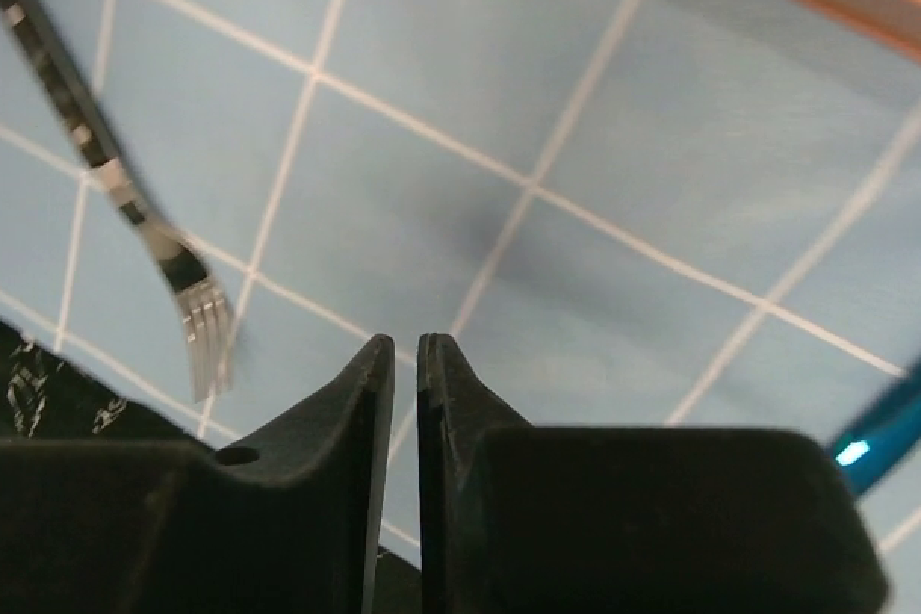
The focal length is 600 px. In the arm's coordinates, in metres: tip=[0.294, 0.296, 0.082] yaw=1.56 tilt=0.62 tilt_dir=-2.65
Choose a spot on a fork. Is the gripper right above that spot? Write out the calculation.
Fork: pixel (200, 297)
Spot straight below the gripper: (469, 266)
Offset right in the picture ≈ -0.112 m
Offset up in the picture ≈ -0.025 m
Picture right, in the arm's axes = (cos(yaw), sin(yaw)) = (cos(1.56), sin(1.56)) = (0.011, 1.000)
Picture up, in the arm's axes = (-sin(yaw), cos(yaw)) = (-1.000, 0.011)
Move = offset right · picture right + offset up · picture up = -0.112 · (0.011, 1.000) + (-0.025) · (-1.000, 0.011) = (0.024, -0.112) m
Target = tip + move = (0.294, 0.296) + (0.024, -0.112) = (0.318, 0.184) m
Distance to move = √(0.024² + (-0.112)²) = 0.115 m
Lined up (within 0.02 m)? 0.115 ≥ 0.02, so no
